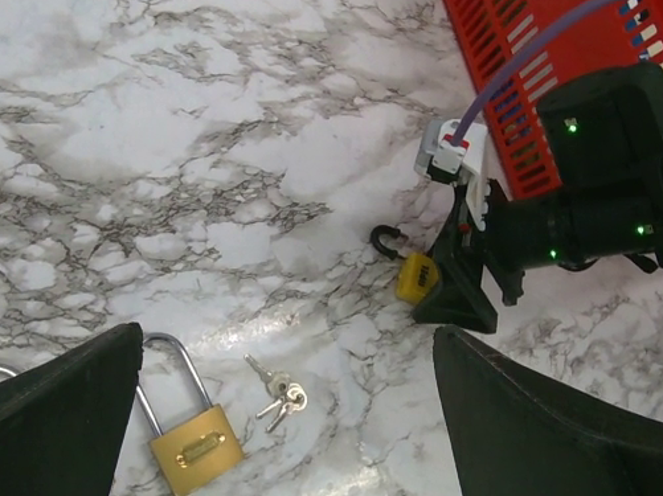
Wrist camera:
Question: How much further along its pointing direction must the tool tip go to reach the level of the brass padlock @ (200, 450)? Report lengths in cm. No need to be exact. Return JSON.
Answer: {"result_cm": 6}

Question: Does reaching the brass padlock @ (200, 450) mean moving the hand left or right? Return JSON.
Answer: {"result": "left"}

